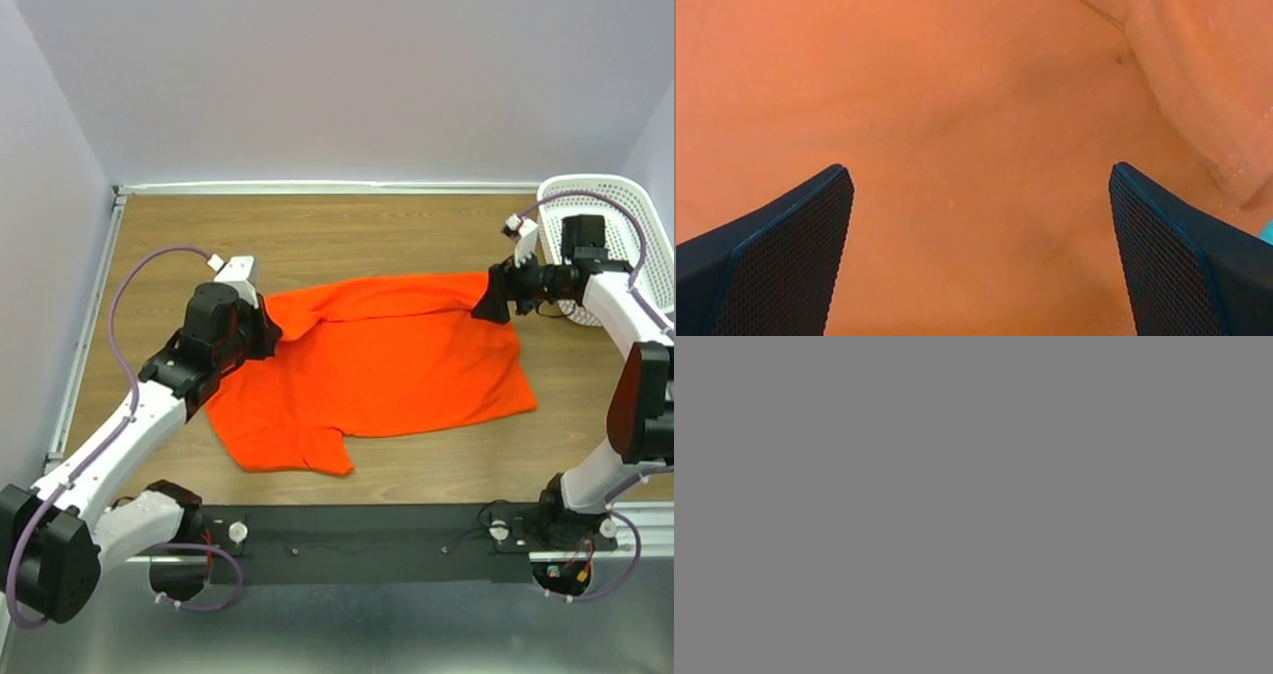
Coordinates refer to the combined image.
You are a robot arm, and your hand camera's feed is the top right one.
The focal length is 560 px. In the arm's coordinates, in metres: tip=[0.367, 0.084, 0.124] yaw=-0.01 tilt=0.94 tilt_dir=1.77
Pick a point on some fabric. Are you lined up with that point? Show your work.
Fabric: pixel (968, 76)
Spot straight below the gripper: (1053, 157)
Error right in the picture ≈ -0.039 m
Error up in the picture ≈ 0.038 m
Picture right, in the arm's axes = (cos(yaw), sin(yaw)) = (cos(-0.01), sin(-0.01)) = (1.000, -0.010)
Picture up, in the arm's axes = (-sin(yaw), cos(yaw)) = (0.010, 1.000)
Move = error right × picture right + error up × picture up = -0.039 × (1.000, -0.010) + 0.038 × (0.010, 1.000) = (-0.039, 0.038) m
New position = tip + move = (0.367, 0.084) + (-0.039, 0.038) = (0.328, 0.122) m
Length of the move = √((-0.039)² + 0.038²) = 0.054 m
Lined up (within 0.02 m)? 0.054 ≥ 0.02, so no
